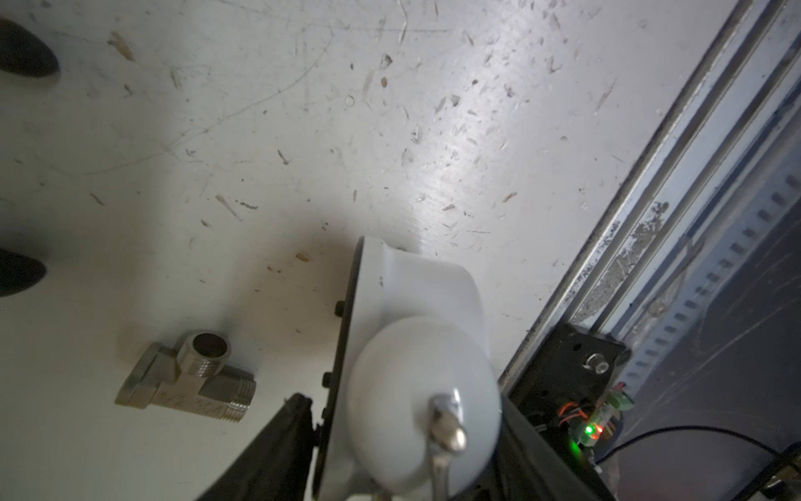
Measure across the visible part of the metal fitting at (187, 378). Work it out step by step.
Real size ≈ 3.9 cm
Edges: (183, 410), (193, 334)
Apparent size = sqrt((193 - 183)^2 + (410 - 334)^2) = 77 px
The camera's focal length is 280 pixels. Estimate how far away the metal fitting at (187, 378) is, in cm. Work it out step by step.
Depth = focal length * real size / apparent size = 280 * 3.9 / 77 = 14.2 cm
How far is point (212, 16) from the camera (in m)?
0.097
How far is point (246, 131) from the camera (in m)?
0.112
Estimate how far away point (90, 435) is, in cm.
15.4
